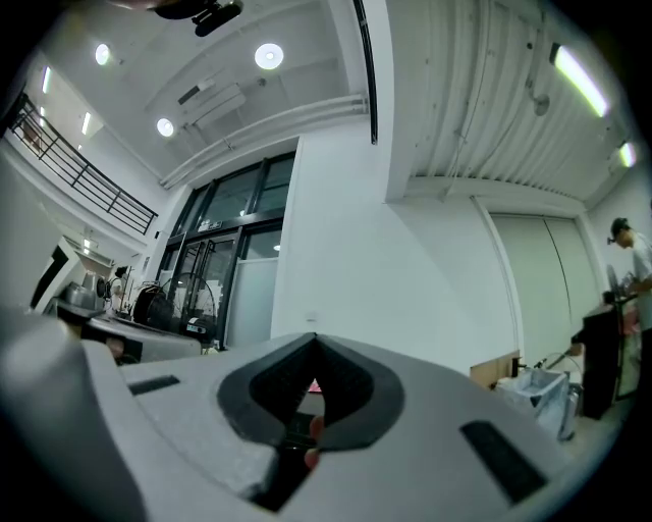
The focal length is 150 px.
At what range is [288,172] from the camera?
276.9 cm

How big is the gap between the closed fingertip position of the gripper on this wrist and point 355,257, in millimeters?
1334

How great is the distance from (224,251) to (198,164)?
304.5cm

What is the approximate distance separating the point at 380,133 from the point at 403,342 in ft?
5.93

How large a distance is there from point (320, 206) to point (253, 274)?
127.1cm

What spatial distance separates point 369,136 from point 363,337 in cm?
289.5

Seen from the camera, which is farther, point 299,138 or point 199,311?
point 299,138

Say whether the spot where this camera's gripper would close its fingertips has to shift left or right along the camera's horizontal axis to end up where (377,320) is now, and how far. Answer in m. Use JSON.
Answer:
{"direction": "right", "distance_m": 0.473}

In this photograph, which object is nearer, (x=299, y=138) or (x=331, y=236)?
(x=331, y=236)

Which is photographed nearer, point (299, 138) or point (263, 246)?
point (263, 246)

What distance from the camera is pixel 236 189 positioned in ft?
9.89

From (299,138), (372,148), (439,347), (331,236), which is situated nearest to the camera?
(439,347)

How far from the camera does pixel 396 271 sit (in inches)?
49.30

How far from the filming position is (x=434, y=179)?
1.39 meters

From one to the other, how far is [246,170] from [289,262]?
10.128ft

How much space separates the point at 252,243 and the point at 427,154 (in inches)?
101.50

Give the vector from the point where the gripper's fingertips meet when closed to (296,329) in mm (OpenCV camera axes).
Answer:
(-194, 559, 1177)

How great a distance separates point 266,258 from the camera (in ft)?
6.79

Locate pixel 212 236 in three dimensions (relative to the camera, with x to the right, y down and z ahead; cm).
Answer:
(-198.0, -45.5, 249.2)

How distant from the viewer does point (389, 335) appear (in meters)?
1.08

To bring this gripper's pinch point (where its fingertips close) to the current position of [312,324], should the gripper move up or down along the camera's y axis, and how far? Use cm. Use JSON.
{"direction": "down", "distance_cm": 50.1}

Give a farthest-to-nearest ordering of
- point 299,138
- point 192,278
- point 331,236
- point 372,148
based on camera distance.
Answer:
point 299,138 → point 192,278 → point 372,148 → point 331,236

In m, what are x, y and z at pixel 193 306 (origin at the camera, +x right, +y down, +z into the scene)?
(-2.050, 0.742, 2.025)

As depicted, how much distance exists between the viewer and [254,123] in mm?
2423

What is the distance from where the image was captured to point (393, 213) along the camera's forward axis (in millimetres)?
1463

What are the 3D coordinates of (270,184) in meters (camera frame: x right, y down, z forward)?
(-0.973, -1.517, 2.788)

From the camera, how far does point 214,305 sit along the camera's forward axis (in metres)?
1.91
